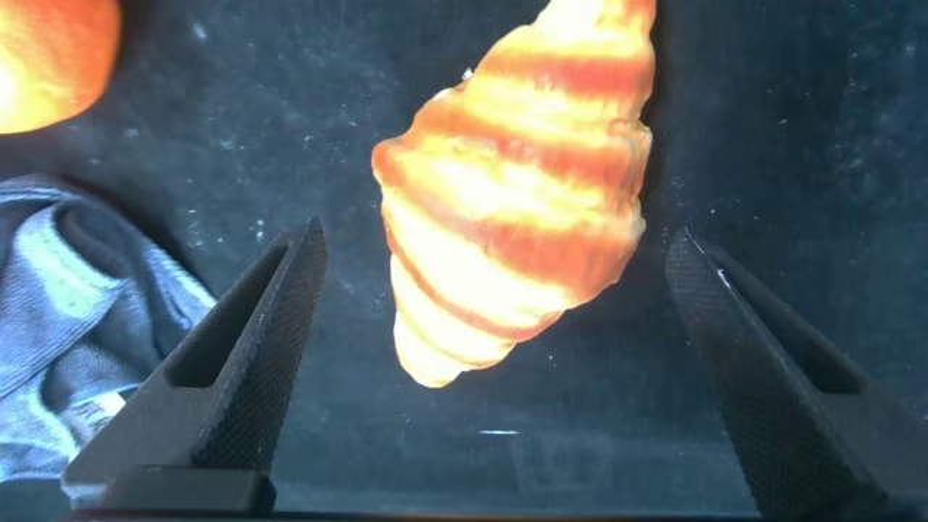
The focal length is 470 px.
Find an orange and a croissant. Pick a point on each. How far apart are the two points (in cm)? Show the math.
Orange: at (42, 58), depth ≈ 12.2 cm
Croissant: at (518, 189), depth ≈ 12.2 cm
Difference in the image plane ≈ 12.9 cm
Depth difference = 12.2 - 12.2 = 0.0 cm
Total distance = sqrt(difference in the image plane^2 + depth difference^2) = sqrt(12.9^2 + 0.0^2) = 12.9 cm
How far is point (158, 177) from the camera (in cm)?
18.0
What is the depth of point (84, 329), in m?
0.183
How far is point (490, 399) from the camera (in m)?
0.223
